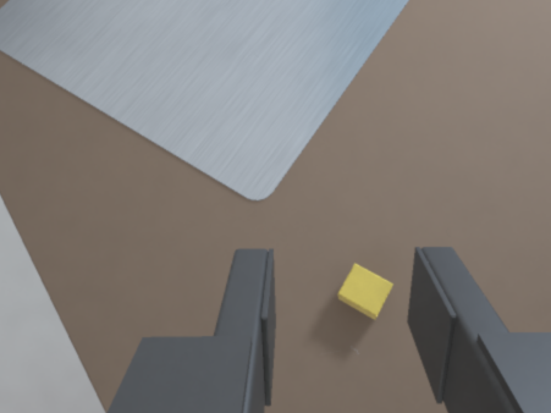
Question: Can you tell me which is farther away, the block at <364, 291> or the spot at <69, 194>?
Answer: The spot at <69, 194>.

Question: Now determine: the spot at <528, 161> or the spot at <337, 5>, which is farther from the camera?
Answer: The spot at <337, 5>.

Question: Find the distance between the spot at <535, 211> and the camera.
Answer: 277 millimetres.

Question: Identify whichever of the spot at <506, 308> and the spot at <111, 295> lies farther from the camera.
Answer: The spot at <111, 295>.

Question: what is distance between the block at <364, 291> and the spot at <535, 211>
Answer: 129 millimetres.

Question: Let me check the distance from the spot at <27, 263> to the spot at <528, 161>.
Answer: 1480 millimetres.

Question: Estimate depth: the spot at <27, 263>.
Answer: 1404 millimetres.

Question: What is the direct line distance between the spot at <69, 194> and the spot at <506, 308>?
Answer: 322 millimetres.

